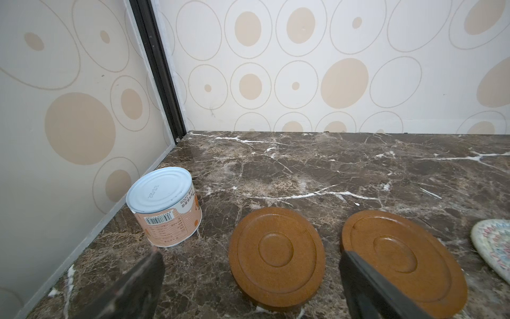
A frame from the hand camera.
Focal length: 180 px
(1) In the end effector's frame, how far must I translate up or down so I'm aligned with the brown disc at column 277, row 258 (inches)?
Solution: 3.7 in down.
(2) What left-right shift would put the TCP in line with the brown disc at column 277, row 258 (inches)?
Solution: 1.1 in right.
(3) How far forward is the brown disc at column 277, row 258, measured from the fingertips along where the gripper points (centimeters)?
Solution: 7.1 cm.
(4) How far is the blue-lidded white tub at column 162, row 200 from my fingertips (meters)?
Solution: 0.151 m.
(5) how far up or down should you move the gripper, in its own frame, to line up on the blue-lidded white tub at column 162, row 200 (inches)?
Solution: 1.7 in down.
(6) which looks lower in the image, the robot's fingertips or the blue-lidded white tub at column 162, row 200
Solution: The robot's fingertips.
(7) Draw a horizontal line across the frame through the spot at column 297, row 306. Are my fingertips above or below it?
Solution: Above.
